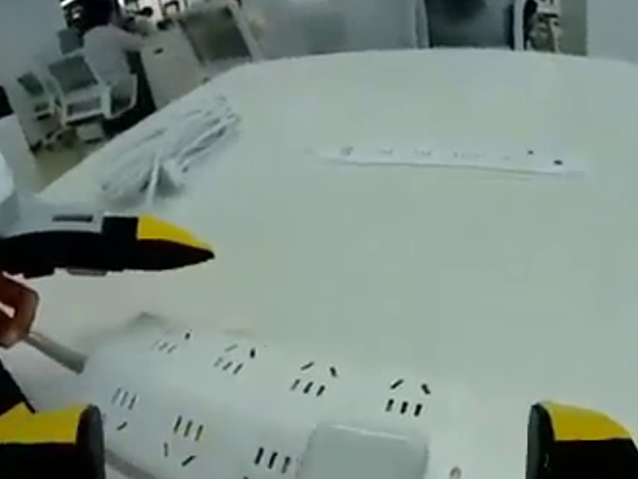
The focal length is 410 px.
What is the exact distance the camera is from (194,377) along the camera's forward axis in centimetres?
19.4

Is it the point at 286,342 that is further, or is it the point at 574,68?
the point at 574,68

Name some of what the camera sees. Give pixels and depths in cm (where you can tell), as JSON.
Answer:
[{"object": "white worktop", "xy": [627, 276], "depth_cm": 22.5}, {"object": "charger", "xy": [361, 474]}, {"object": "power strip", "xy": [258, 429], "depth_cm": 16.6}]

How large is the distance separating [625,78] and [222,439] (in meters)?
0.825

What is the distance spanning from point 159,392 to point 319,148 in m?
0.339

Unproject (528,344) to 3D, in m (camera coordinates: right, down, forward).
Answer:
(0.119, 0.060, 0.207)

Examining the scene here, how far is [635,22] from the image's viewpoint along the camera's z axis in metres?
1.620

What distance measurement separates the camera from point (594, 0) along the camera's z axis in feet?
5.508

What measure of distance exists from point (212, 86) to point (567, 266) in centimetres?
82.3

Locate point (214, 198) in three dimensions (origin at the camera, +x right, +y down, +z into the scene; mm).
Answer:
(-106, -41, 407)

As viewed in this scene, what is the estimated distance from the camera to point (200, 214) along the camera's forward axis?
38.6 centimetres

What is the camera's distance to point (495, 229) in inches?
11.52

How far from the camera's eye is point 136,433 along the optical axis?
172 mm

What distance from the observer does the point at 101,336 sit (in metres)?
0.267

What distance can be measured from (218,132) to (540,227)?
41.5 centimetres

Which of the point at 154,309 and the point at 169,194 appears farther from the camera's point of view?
the point at 169,194

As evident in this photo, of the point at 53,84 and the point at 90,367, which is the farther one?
the point at 53,84

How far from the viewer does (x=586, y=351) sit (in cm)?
19.1
